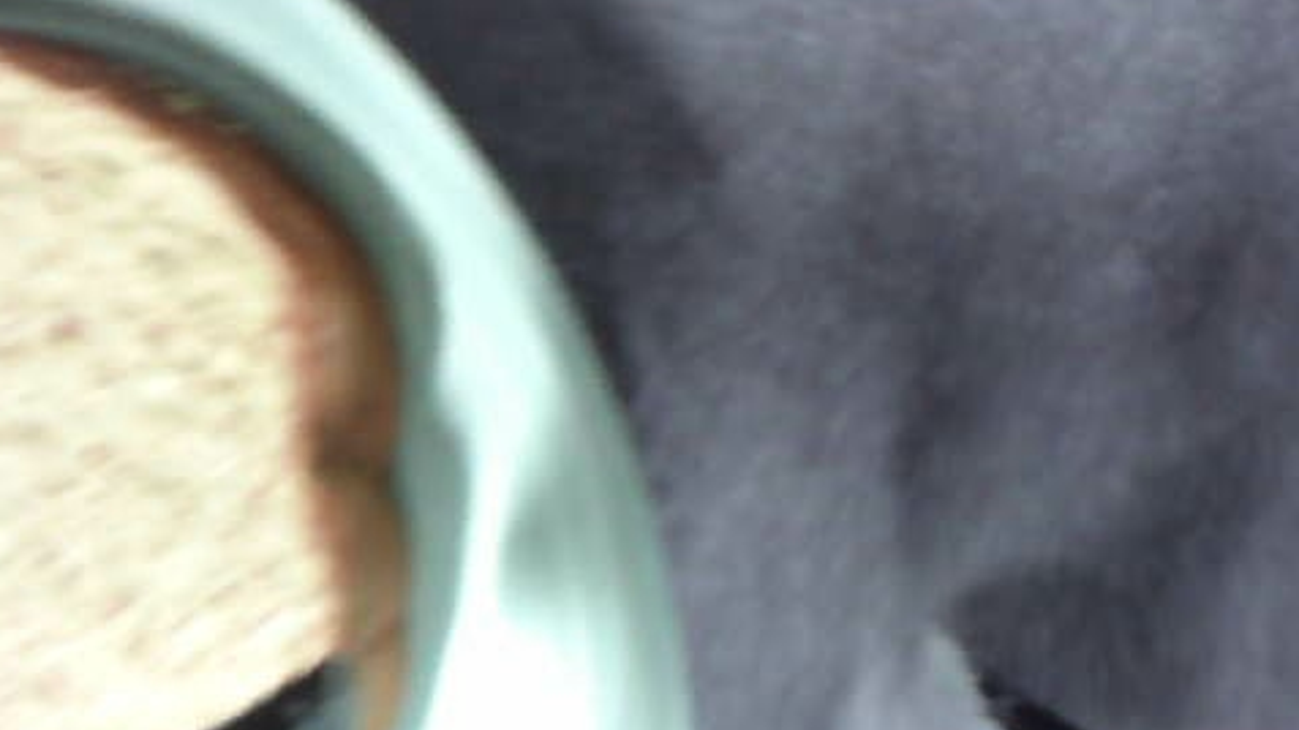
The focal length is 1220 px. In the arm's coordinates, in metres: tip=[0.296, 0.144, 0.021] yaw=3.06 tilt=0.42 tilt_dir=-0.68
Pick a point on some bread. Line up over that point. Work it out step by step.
Bread: at (4, 431)
Where the gripper would land: (658, 680)
Error right in the picture ≈ -0.080 m
Error up in the picture ≈ 0.025 m
Picture right, in the arm's axes = (cos(yaw), sin(yaw)) = (cos(3.06), sin(3.06)) = (-0.997, 0.082)
Picture up, in the arm's axes = (-sin(yaw), cos(yaw)) = (-0.082, -0.997)
Move = error right × picture right + error up × picture up = -0.080 × (-0.997, 0.082) + 0.025 × (-0.082, -0.997) = (0.078, -0.031) m
New position = tip + move = (0.296, 0.144) + (0.078, -0.031) = (0.374, 0.113) m
Distance to move = √(0.078² + (-0.031)²) = 0.084 m
Already lined up (within 0.02 m)? 0.084 ≥ 0.02, so no
